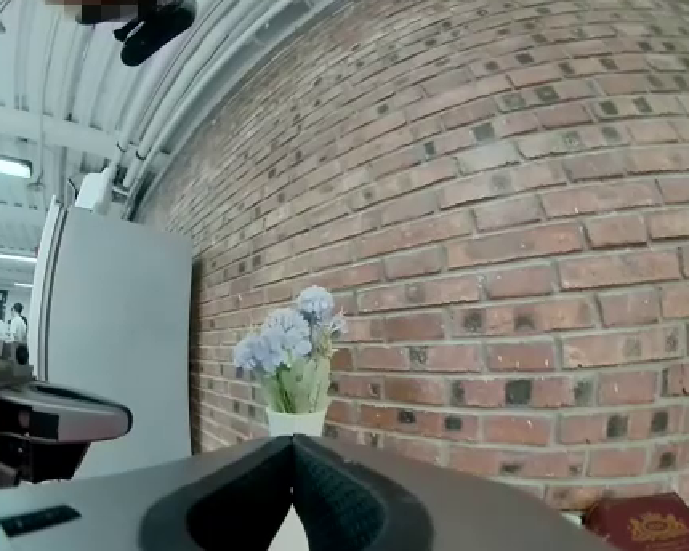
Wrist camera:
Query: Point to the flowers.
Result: column 290, row 338
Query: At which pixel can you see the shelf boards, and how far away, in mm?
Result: I can't see the shelf boards here.
